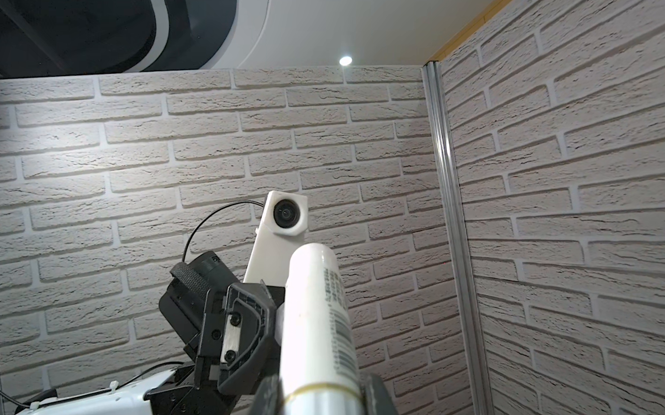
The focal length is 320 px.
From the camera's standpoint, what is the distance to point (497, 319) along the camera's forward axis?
80.5cm

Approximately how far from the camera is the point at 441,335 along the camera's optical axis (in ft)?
2.79

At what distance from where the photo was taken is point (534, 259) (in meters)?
0.69

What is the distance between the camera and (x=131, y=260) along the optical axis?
24.58 inches

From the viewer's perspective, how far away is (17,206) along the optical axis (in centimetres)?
57.3

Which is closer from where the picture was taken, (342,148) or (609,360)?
(609,360)

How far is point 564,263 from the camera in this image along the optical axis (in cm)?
63.1

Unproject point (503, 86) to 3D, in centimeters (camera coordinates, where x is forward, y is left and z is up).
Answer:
(70.8, -37.5, 24.6)

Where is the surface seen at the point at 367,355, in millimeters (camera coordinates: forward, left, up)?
(775, -85, -343)

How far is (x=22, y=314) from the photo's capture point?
563 millimetres

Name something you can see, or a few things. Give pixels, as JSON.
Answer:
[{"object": "glue stick", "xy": [314, 321]}]

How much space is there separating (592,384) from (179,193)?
2.933 feet

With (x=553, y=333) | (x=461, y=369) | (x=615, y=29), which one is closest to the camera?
(x=615, y=29)

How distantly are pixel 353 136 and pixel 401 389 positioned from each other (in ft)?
2.03

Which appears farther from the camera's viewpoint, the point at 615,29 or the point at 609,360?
the point at 609,360

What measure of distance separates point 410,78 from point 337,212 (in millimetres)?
415

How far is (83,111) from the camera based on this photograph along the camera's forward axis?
615mm

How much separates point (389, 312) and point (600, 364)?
0.41 m
